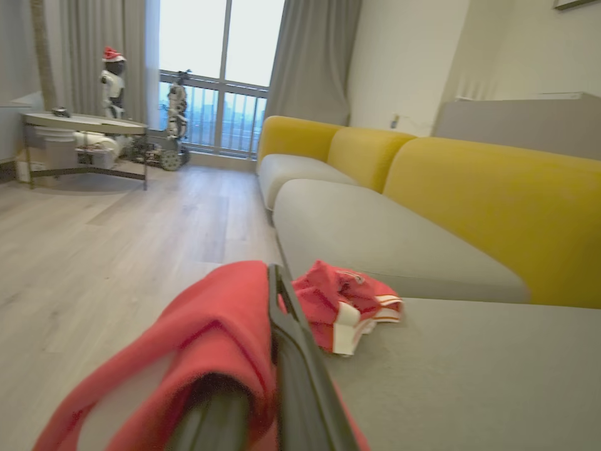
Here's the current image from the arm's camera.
By my estimate, the surface at (482, 322) is 59 centimeters from the camera.
From the viewpoint of this photo, the surface at (131, 291) is 106 centimeters away.
The distance from the camera to the surface at (34, 141) is 179 centimeters.
The surface at (190, 84) is at a depth of 356 centimeters.
Out of the surface at (201, 205) and the surface at (513, 118), the one further from the camera is the surface at (201, 205).
From the lens, the surface at (352, 170) is about 229 centimeters away.
